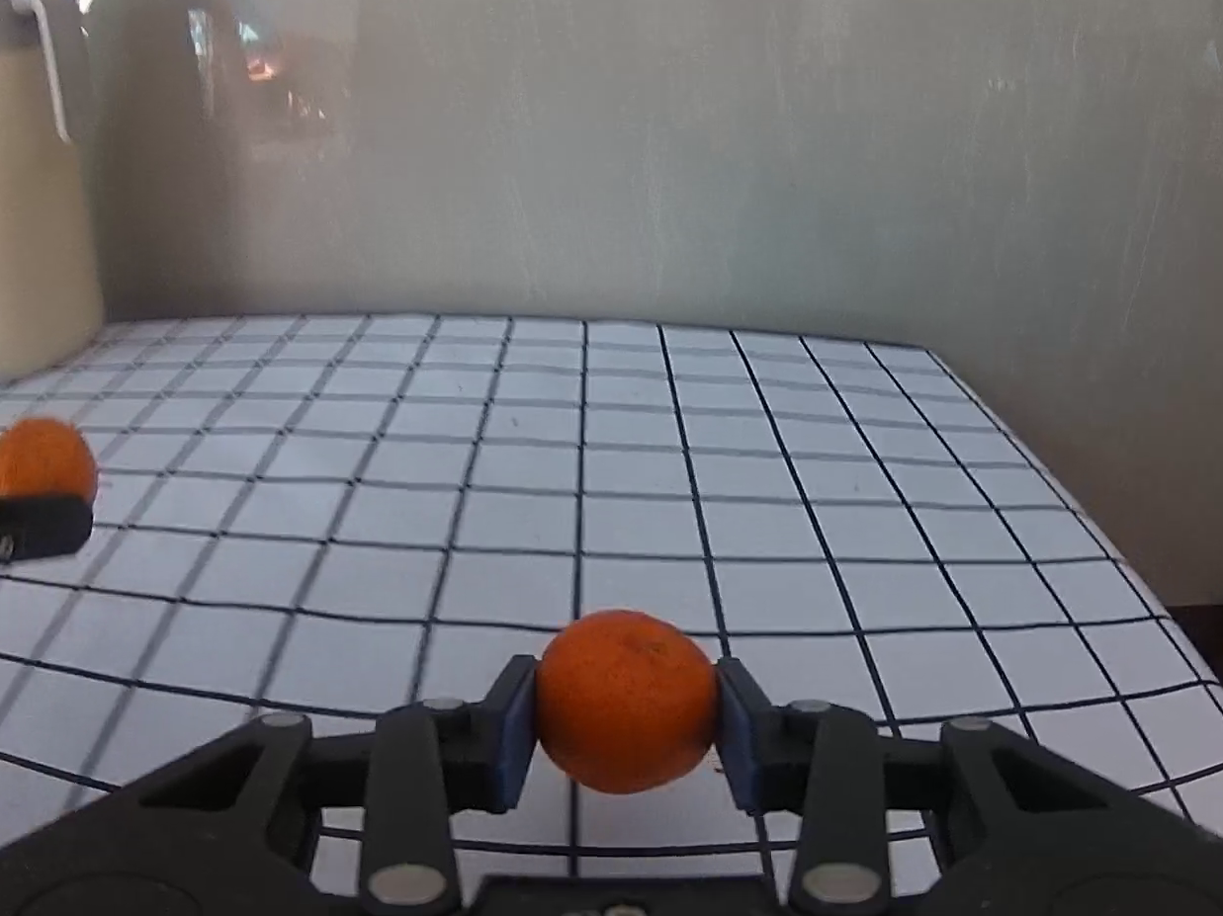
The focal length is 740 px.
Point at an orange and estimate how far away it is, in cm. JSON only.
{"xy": [625, 692], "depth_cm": 12.3}
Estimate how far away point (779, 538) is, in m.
0.28
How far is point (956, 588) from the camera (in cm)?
25.9
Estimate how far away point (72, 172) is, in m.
0.35
